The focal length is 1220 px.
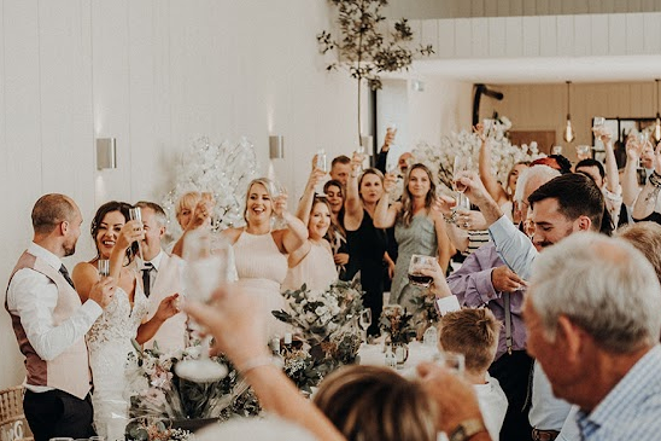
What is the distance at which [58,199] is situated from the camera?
5035mm

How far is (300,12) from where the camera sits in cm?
1145

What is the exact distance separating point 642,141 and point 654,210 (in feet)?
2.42

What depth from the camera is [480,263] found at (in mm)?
5055

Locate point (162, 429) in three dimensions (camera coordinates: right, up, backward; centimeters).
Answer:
(-50, -62, -359)

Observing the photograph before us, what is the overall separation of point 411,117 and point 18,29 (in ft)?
27.9

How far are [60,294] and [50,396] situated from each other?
0.42m

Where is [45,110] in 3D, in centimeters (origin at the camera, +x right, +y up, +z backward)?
(-161, 62, -691)

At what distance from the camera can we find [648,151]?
7456 millimetres

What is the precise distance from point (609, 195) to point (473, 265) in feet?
10.8

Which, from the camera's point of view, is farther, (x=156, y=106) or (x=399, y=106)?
(x=399, y=106)

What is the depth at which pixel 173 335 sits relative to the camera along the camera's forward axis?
5.17m

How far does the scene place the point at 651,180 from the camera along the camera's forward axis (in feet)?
24.6

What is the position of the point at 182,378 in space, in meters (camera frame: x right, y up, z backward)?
(-0.43, -0.46, -3.58)

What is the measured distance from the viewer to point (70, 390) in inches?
198

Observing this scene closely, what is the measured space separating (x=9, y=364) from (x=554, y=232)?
342 cm

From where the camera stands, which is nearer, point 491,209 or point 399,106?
point 491,209

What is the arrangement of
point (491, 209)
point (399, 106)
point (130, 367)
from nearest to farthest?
point (130, 367) < point (491, 209) < point (399, 106)

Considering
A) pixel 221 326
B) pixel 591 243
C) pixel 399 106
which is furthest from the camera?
pixel 399 106

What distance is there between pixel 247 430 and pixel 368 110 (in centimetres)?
1246

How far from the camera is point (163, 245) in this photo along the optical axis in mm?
7783

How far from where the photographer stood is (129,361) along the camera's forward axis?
148 inches

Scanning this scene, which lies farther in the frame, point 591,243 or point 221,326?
point 591,243
